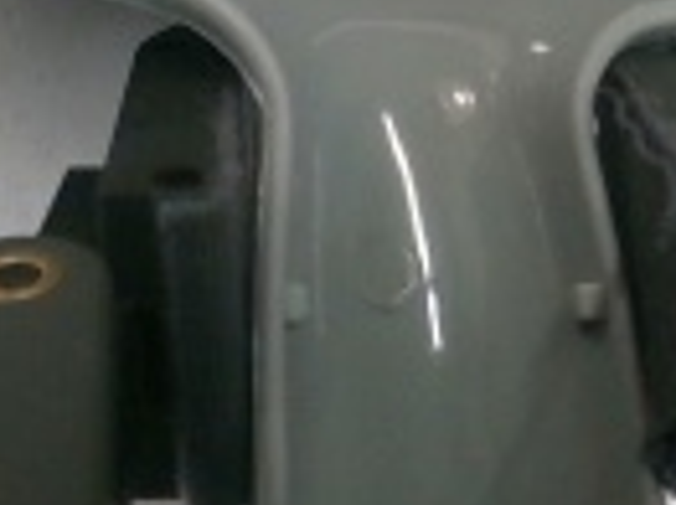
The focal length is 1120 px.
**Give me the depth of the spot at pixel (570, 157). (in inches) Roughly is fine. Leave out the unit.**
4

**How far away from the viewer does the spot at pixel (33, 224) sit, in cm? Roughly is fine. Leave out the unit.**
12

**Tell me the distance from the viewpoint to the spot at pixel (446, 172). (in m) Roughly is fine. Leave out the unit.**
0.09

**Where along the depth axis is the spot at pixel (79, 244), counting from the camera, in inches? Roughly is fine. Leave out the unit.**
3

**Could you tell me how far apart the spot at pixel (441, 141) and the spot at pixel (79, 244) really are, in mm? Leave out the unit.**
30

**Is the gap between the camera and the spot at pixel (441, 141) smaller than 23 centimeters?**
Yes.

